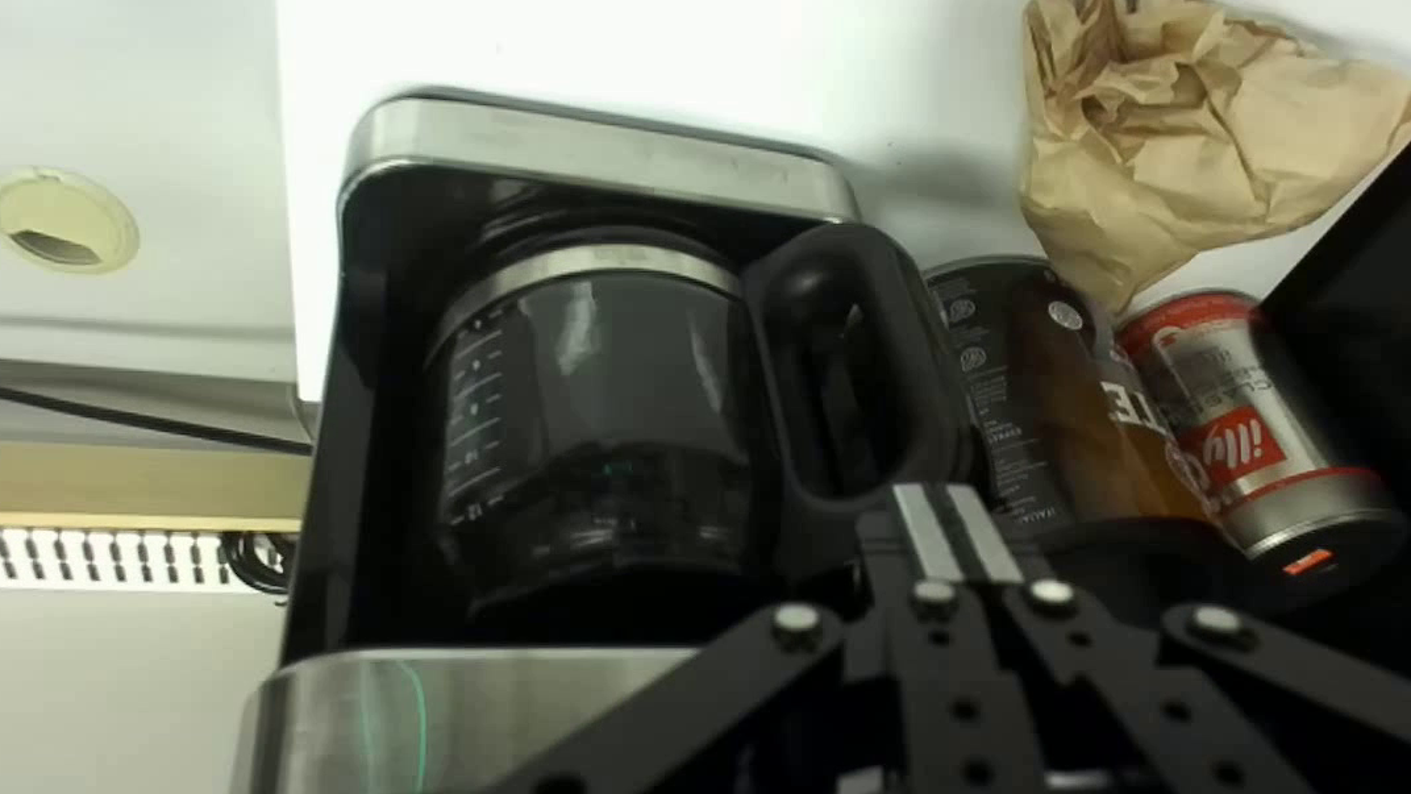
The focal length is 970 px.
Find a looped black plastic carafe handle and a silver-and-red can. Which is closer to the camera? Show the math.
Looped black plastic carafe handle: at (839, 269), depth ≈ 33.6 cm
Silver-and-red can: at (1312, 519), depth ≈ 41.5 cm
Compare the depths: 33.6 < 41.5
Closer: looped black plastic carafe handle
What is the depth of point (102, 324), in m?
0.561
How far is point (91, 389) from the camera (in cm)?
57.9
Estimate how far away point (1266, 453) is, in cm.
43.0
